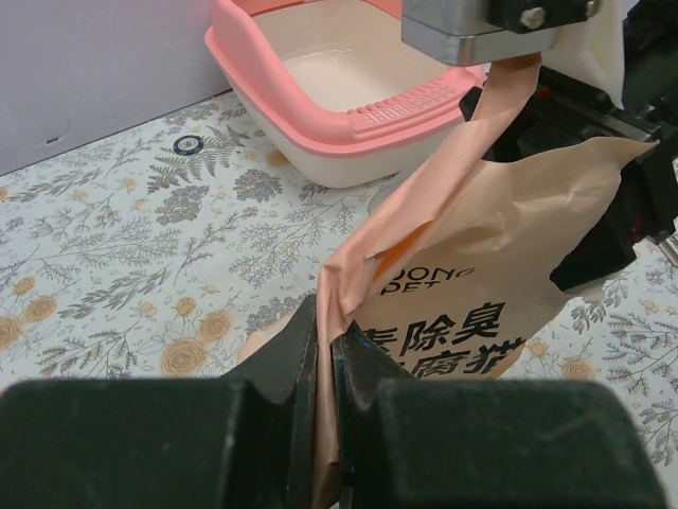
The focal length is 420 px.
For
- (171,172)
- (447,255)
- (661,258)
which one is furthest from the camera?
(171,172)

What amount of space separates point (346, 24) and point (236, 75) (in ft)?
0.86

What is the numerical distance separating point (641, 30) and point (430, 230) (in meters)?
0.13

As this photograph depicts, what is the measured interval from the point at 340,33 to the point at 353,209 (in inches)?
14.33

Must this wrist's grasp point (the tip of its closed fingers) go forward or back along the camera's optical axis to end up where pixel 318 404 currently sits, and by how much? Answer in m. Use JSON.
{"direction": "back", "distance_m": 0.053}

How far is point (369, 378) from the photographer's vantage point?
0.258 ft

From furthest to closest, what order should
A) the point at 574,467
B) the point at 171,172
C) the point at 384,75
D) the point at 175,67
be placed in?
the point at 384,75
the point at 175,67
the point at 171,172
the point at 574,467

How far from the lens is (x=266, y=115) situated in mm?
463

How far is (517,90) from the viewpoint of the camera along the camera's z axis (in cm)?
12.1

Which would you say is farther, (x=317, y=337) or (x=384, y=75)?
(x=384, y=75)

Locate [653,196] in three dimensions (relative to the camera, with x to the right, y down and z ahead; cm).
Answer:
(13.0, -2.5, 16.5)

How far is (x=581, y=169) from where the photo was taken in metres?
0.13

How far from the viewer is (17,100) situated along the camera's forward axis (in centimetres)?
50.9

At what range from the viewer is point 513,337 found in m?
0.20

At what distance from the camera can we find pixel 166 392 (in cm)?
3.3

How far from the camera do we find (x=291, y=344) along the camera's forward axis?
3.91 inches

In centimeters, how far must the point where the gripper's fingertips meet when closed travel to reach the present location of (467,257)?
5.2

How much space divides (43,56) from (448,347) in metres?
0.58

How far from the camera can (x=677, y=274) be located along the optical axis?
43.3 cm

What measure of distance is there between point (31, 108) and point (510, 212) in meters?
0.62

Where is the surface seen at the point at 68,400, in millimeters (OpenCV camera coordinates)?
(-21, 11, 33)

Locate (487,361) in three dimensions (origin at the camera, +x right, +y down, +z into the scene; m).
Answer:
(0.078, 0.051, 0.206)

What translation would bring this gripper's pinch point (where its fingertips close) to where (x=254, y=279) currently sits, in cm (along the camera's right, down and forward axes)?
(-7.6, 0.4, 27.7)

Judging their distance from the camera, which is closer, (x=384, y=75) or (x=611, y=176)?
(x=611, y=176)

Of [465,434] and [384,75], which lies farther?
[384,75]

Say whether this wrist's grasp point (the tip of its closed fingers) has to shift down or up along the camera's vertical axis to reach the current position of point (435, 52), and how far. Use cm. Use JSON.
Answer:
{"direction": "up", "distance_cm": 8.3}

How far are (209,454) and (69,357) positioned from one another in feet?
1.35
